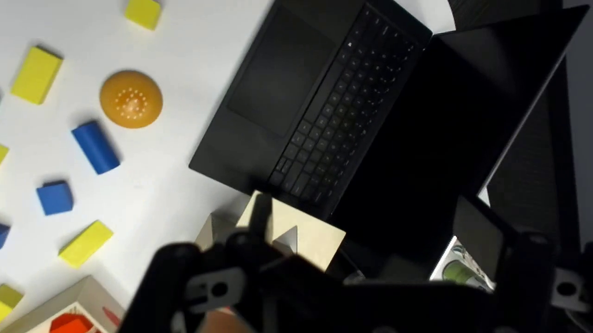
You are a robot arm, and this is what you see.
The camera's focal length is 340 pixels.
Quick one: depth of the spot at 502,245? 4.8 in
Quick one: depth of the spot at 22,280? 17.6 in
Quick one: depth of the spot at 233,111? 18.0 in
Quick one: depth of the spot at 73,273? 18.2 in
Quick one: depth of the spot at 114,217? 18.1 in
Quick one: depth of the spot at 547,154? 66.4 in
